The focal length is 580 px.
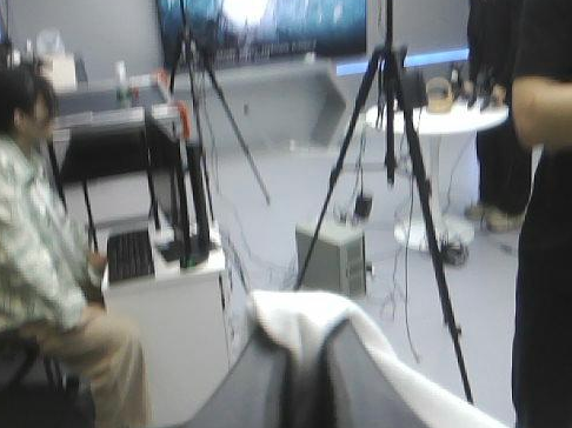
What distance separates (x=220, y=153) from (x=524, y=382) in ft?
9.69

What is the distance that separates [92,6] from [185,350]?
7.437 ft

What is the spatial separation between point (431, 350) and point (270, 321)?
7.722 ft

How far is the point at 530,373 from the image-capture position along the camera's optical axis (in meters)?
1.21

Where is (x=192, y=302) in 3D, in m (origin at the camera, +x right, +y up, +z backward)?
(-0.296, -0.282, -1.865)

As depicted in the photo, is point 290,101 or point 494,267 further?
point 290,101

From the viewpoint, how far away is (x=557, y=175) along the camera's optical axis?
0.96 metres

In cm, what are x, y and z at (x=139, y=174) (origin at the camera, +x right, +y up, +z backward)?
(-48.3, 13.1, -193.9)

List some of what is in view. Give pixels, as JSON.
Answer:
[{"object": "T-shirt", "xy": [461, 426]}]

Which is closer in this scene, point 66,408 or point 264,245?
point 66,408

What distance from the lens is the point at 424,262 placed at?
298.2 centimetres

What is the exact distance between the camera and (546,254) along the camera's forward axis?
103.6 centimetres

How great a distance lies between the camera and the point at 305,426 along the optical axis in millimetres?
103

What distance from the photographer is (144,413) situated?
1941mm

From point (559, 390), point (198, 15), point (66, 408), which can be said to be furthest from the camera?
point (198, 15)

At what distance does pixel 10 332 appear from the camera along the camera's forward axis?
159.6cm

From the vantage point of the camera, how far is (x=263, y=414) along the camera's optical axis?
0.08m

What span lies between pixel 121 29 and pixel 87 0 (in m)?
0.23
